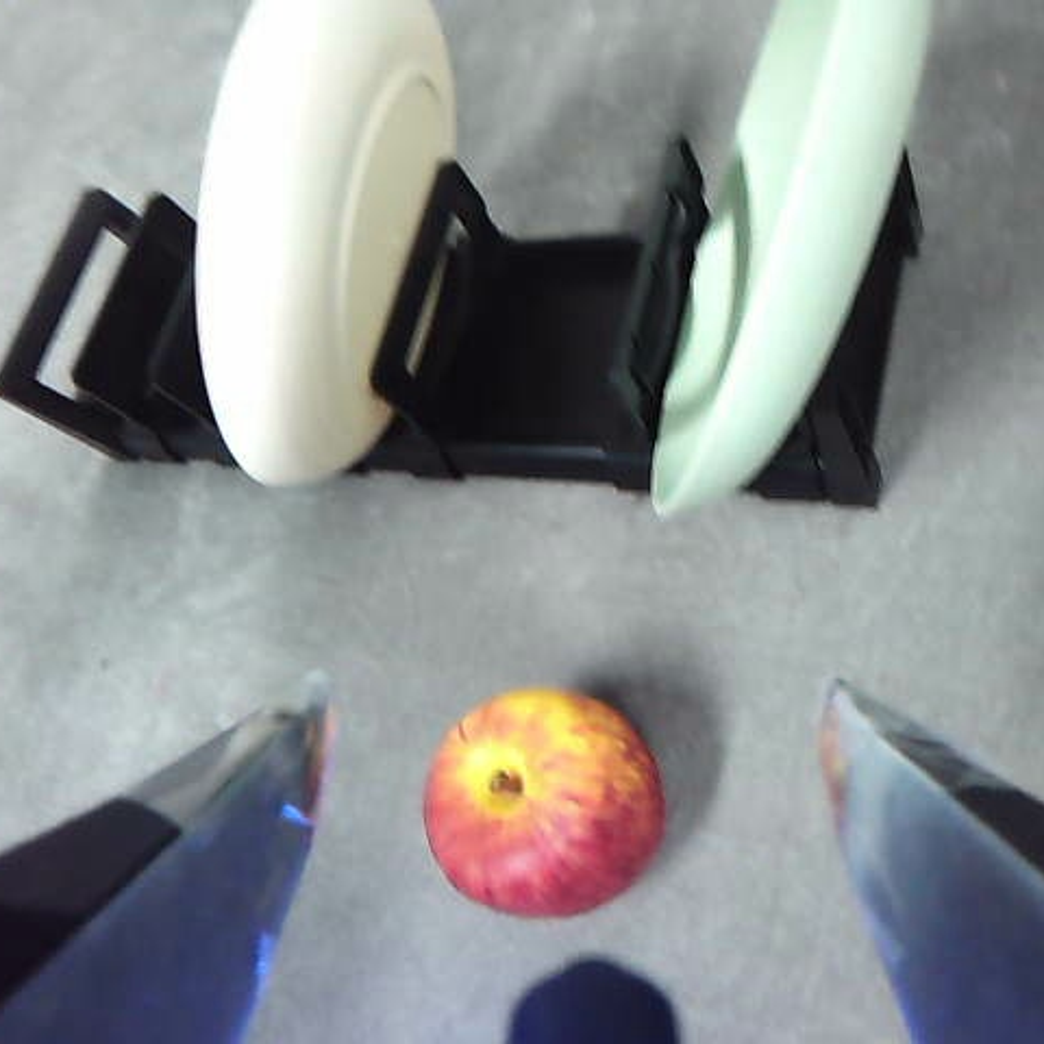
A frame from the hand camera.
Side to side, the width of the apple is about 7.4 centimetres.
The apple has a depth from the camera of 28.7 centimetres.
